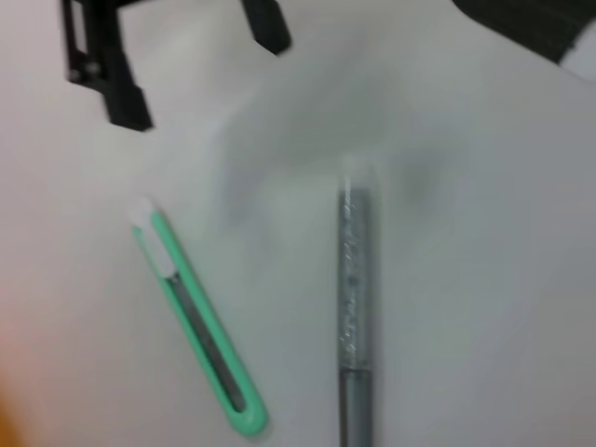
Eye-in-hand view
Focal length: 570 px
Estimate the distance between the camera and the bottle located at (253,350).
I can't spot any bottle.
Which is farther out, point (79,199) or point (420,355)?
Point (79,199) is the farther one.
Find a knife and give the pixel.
(196,336)
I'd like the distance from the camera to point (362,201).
It's roughly 25.0 centimeters from the lens.
